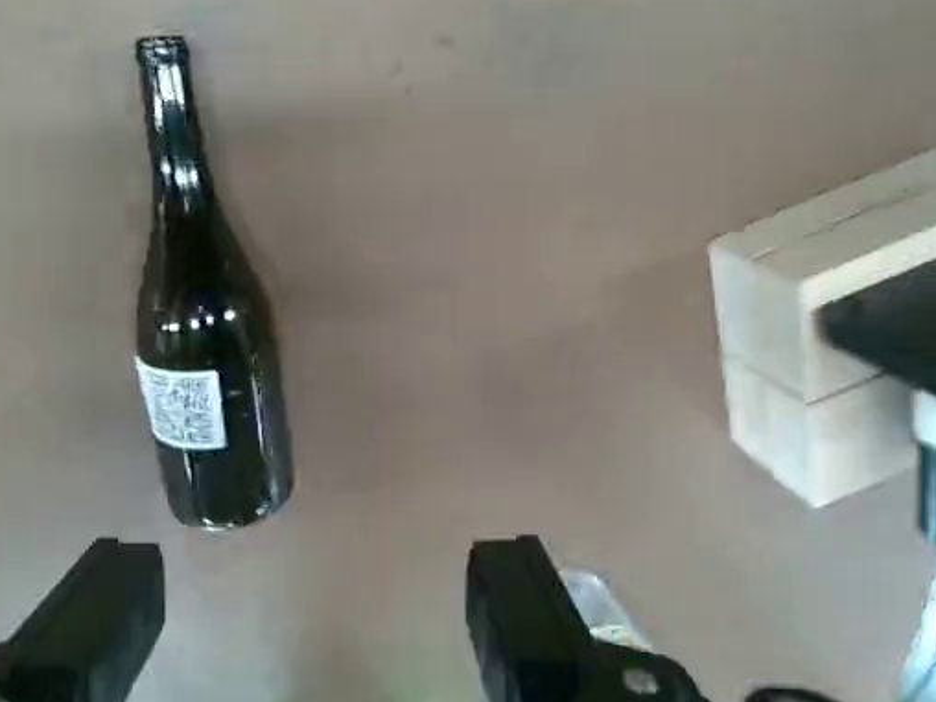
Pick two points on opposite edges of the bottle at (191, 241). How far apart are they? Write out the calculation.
Physical size ≈ 29.1 cm
Edges: (164, 37), (229, 528)
Apparent size = sqrt((229 - 164)^2 + (528 - 37)^2) = 495 px
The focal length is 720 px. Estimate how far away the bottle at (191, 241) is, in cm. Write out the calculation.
Depth = focal length * physical size / apparent size = 720 * 29.1 / 495 = 42.3 cm
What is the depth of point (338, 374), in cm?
51.8
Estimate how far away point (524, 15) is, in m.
0.449
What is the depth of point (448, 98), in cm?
45.9
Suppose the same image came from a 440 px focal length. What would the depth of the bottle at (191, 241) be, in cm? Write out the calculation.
Depth = focal length * physical size / apparent size = 440 * 29.1 / 495 = 25.9 cm
